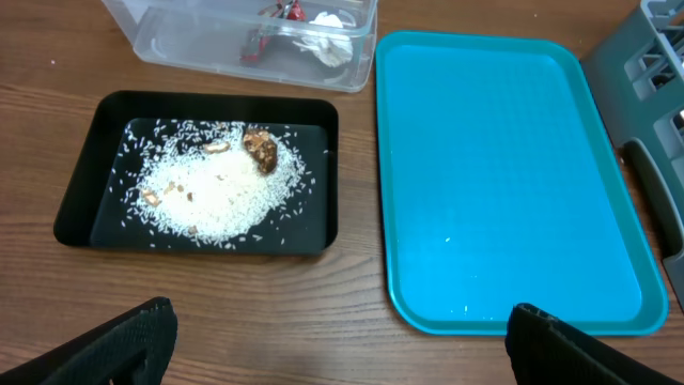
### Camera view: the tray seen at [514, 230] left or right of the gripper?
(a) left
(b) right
b

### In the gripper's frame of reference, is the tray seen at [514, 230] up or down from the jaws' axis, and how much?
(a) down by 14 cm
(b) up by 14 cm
a

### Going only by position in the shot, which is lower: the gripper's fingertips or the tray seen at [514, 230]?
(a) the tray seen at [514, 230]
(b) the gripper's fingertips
b

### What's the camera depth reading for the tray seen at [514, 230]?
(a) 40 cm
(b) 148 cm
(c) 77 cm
a

